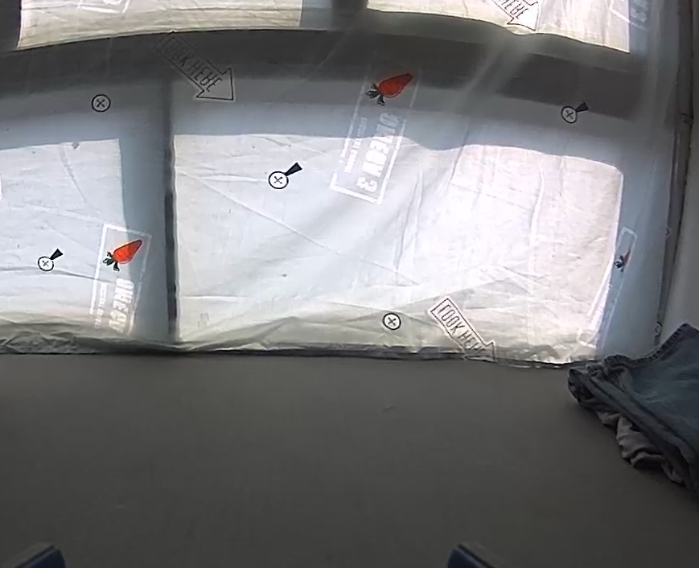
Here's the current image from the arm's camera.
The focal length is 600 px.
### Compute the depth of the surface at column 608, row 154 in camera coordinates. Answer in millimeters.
936 mm

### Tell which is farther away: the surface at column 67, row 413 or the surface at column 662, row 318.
The surface at column 662, row 318

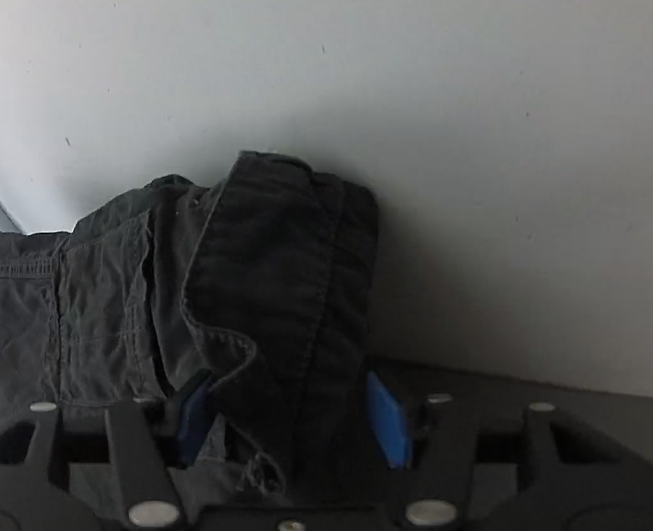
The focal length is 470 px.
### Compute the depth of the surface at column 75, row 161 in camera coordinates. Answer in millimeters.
351 mm

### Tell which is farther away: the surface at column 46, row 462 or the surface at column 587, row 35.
The surface at column 587, row 35

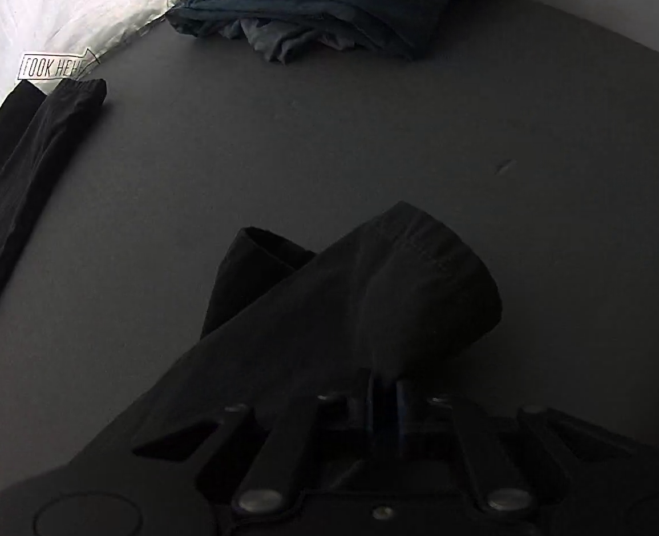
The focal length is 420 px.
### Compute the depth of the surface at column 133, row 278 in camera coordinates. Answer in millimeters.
290 mm

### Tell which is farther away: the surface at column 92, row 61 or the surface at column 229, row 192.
The surface at column 92, row 61

